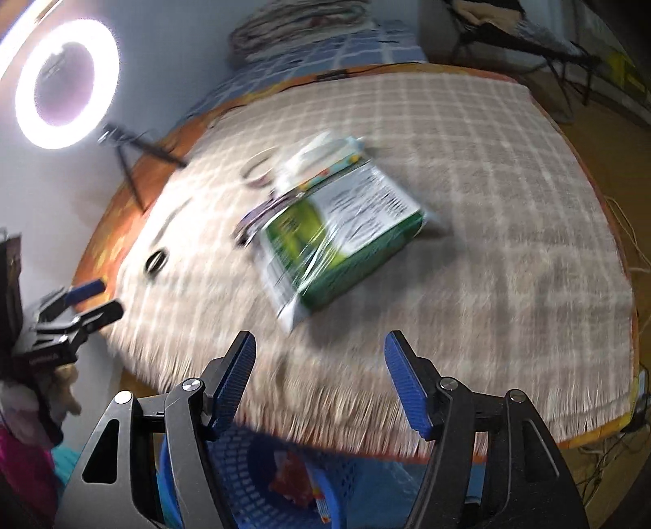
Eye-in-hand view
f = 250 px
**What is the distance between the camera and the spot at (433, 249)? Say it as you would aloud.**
eighteen centimetres

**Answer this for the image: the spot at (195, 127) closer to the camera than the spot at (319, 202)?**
no

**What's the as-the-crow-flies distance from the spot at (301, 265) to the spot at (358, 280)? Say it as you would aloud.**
four centimetres

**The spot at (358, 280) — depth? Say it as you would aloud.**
eighteen centimetres

